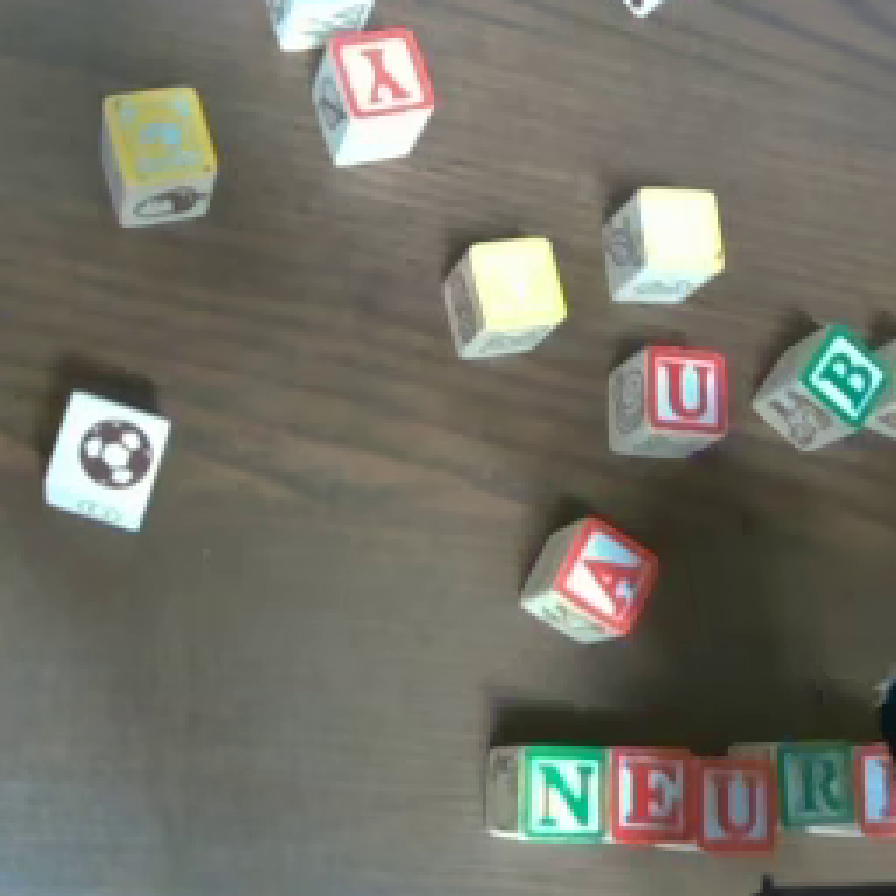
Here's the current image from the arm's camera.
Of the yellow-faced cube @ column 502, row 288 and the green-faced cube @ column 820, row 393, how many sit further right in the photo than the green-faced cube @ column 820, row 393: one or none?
none
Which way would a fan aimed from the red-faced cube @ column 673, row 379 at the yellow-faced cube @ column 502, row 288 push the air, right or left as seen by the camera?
left
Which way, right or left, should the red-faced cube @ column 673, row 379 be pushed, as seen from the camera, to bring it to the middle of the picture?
left
